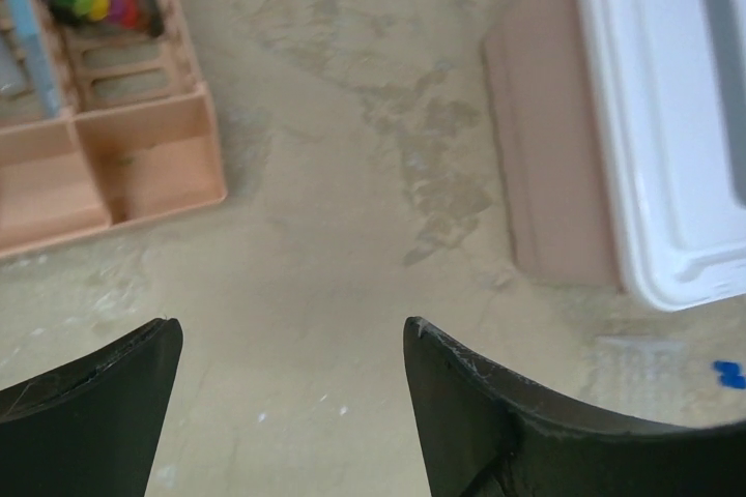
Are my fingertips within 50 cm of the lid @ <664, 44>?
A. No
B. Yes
B.

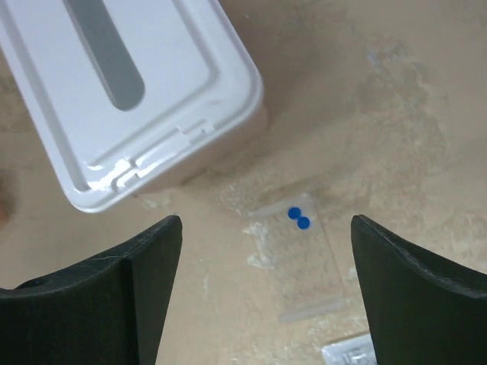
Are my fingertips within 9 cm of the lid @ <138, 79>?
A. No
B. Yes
A.

